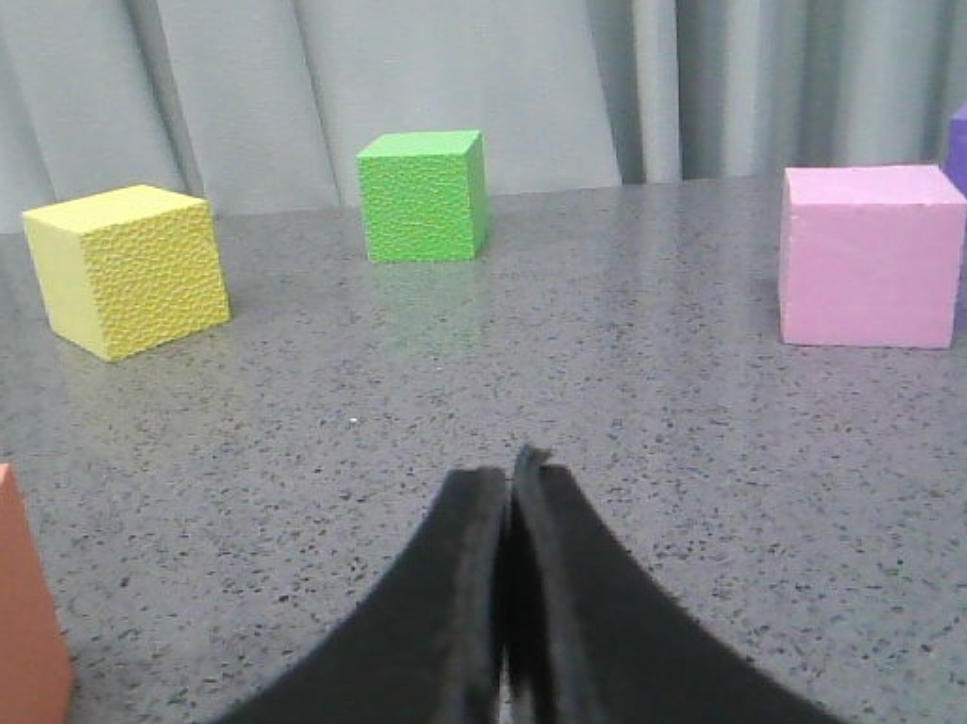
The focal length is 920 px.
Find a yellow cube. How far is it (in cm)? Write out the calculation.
Pixel: (125, 259)
Edges: (43, 291), (217, 252)
Apparent size = sqrt((217 - 43)^2 + (291 - 252)^2) = 178 px
Physical size: about 8.3 cm
Distance = focal length * physical size / apparent size = 920 * 8.3 / 178 = 42.9 cm
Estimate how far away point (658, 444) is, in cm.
31.1
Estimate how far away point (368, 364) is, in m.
0.387
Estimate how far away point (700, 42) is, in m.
0.644
